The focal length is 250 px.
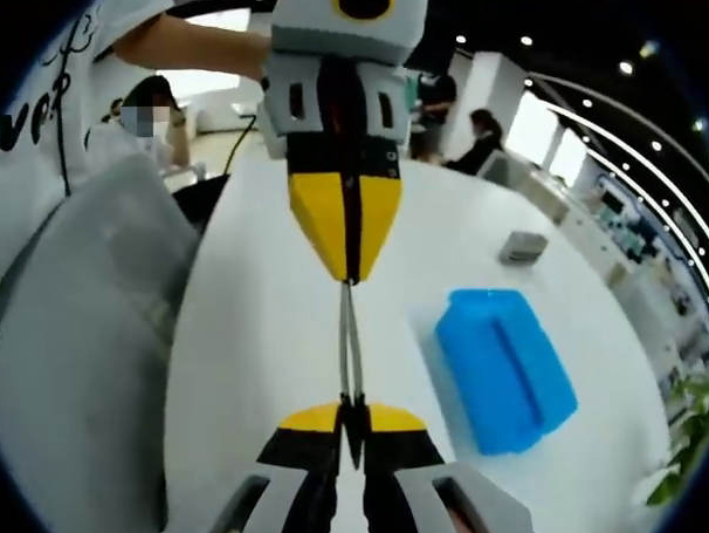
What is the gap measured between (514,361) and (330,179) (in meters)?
0.29

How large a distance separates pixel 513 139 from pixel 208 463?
5555 millimetres

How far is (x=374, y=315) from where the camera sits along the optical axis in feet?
0.85

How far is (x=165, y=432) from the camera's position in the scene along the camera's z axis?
0.12 metres

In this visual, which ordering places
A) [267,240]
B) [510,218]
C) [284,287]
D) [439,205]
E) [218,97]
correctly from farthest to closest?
[218,97], [510,218], [439,205], [267,240], [284,287]

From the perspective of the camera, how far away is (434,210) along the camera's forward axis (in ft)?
1.65

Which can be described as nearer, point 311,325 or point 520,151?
point 311,325

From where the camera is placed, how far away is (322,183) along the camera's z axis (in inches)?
3.79

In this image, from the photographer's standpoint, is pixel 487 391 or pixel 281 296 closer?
pixel 487 391

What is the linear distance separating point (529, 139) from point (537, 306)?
5448mm

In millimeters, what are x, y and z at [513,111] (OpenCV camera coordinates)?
(2672, -2677, 2955)

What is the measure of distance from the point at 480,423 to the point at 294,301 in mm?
221

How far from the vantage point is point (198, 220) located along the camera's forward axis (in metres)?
0.78

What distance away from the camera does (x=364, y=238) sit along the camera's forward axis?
0.334 feet

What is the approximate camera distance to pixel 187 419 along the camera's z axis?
13.4 cm

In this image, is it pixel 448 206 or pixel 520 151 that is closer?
pixel 448 206

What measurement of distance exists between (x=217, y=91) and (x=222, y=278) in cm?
463.6

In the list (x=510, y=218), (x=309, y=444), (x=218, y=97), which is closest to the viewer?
(x=309, y=444)

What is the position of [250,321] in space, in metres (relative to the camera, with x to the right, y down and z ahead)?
(-0.100, 0.052, 0.221)

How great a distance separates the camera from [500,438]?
0.14m

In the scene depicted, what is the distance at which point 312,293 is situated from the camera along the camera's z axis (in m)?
0.26

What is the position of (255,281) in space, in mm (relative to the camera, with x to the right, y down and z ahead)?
(-109, 16, 258)
